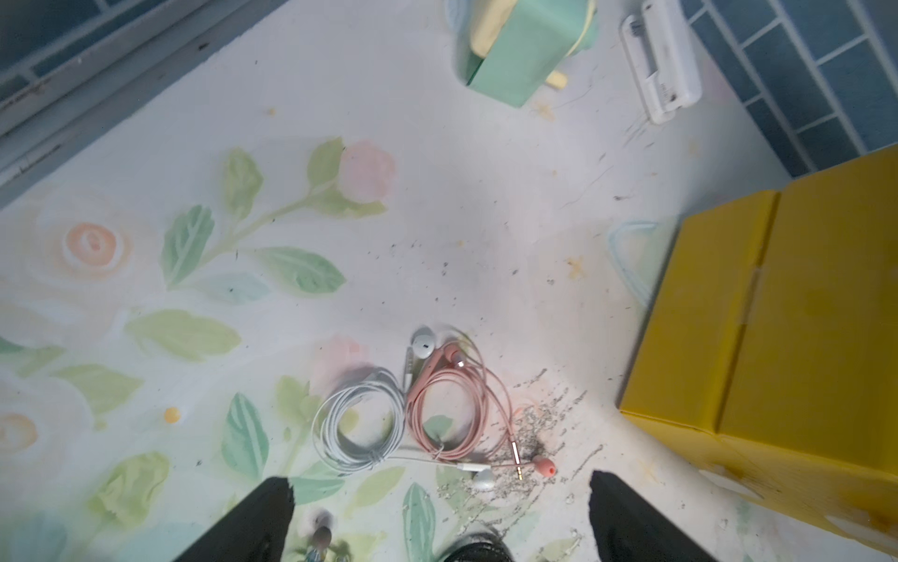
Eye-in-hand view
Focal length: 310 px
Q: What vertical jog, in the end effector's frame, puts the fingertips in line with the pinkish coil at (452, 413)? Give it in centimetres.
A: down: 8.7
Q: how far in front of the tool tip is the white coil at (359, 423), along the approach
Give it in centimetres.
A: 9.2
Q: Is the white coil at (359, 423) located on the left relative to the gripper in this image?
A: Yes.
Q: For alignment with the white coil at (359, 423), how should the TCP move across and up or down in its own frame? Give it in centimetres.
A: left: 5.3 / down: 7.6
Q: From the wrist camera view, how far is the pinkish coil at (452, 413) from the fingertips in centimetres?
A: 14.1
